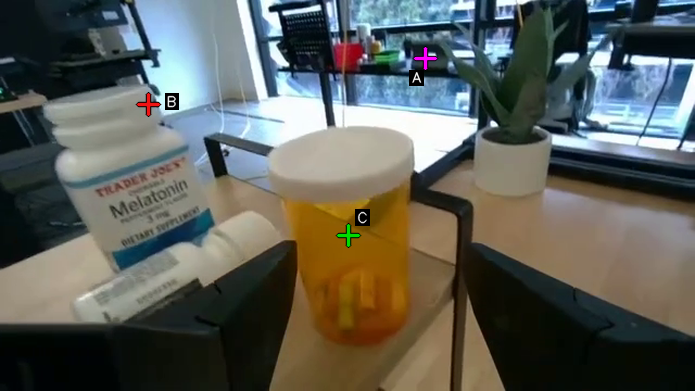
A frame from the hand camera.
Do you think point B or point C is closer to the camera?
Point C.
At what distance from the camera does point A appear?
1956 millimetres.
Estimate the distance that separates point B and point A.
2016 millimetres.
